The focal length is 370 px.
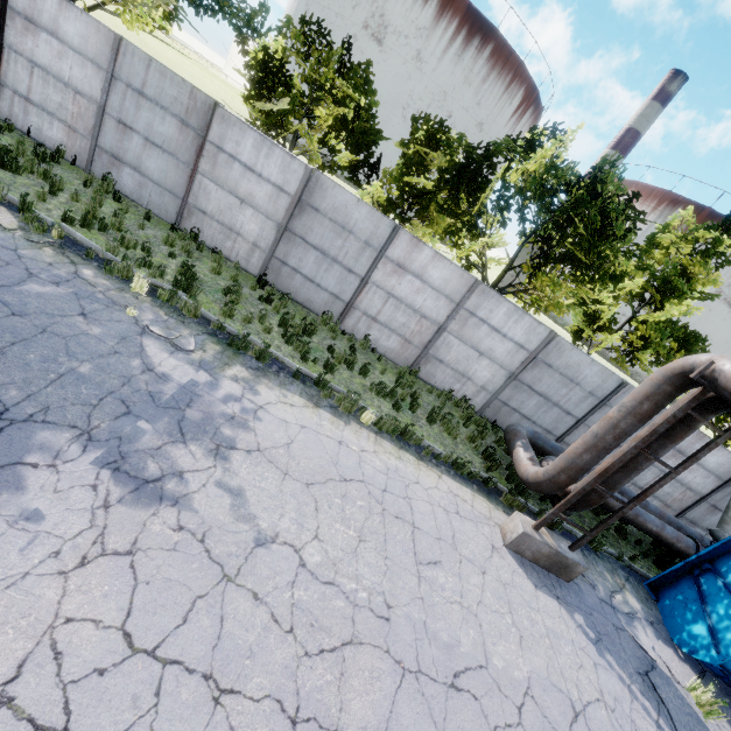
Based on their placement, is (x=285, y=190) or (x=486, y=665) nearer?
(x=486, y=665)

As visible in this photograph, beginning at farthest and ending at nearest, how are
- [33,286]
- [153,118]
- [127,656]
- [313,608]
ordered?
[153,118] > [33,286] > [313,608] > [127,656]

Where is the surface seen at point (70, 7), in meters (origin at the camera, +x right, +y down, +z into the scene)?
(-7.54, -9.14, 9.55)

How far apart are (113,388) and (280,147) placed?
7.84 meters

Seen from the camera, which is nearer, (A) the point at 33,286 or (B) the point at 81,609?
(B) the point at 81,609

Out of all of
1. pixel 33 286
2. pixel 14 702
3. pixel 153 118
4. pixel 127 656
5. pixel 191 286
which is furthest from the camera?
pixel 153 118

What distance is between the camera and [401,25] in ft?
188

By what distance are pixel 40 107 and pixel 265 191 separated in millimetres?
6764

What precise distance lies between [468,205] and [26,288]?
42.3ft

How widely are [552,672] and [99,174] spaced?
53.0 feet

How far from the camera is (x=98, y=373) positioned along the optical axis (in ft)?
18.9

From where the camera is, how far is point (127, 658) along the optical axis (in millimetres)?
3458

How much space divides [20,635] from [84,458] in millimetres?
1932

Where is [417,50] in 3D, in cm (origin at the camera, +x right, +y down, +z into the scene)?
(819, -4921, 5837)

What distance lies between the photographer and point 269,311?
1062 centimetres

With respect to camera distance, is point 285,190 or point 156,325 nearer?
point 156,325

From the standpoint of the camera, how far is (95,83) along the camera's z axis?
1020cm

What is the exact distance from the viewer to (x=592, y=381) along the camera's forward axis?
12.0m

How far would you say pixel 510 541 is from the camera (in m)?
7.89

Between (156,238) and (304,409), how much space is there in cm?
680

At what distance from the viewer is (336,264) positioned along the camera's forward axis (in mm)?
11506

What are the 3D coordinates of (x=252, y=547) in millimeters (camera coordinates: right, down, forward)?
(-1498, 2407, 4936)

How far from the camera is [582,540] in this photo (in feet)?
26.1
